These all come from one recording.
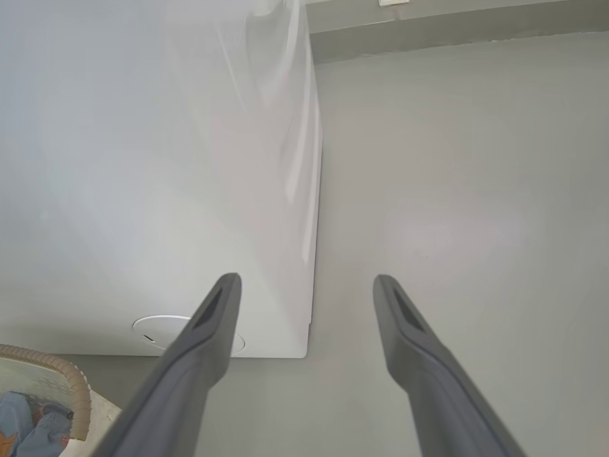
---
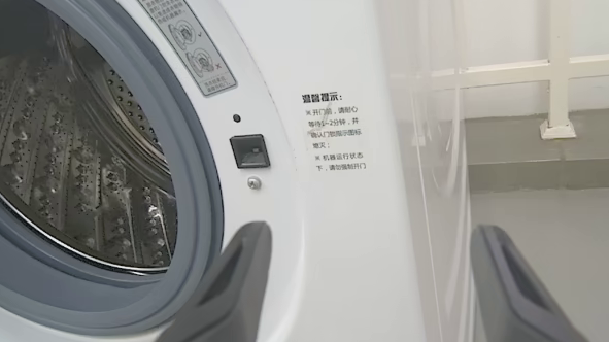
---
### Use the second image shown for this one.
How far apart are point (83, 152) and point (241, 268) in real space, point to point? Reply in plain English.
Approximately 70.0 cm.

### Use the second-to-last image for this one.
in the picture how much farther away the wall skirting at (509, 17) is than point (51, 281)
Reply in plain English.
48.3 cm behind.

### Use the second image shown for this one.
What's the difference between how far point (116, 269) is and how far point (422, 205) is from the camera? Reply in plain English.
Just about 21.3 cm.

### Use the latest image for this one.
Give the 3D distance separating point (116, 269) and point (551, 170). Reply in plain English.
About 83.9 cm.

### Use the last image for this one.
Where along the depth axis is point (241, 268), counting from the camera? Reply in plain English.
I'd estimate 8.7 cm.

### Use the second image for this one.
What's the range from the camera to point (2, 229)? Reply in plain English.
Maybe 51.4 cm.

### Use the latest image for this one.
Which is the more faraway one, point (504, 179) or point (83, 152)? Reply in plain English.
The farther one is point (504, 179).

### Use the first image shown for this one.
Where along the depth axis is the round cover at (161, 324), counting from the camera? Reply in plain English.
The depth is 31.3 cm.

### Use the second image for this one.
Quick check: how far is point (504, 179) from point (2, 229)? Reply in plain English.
87.5 cm or so.

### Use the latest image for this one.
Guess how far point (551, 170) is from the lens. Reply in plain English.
It's about 98.8 cm away.

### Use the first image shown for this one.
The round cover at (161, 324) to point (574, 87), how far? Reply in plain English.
Approximately 81.4 cm.

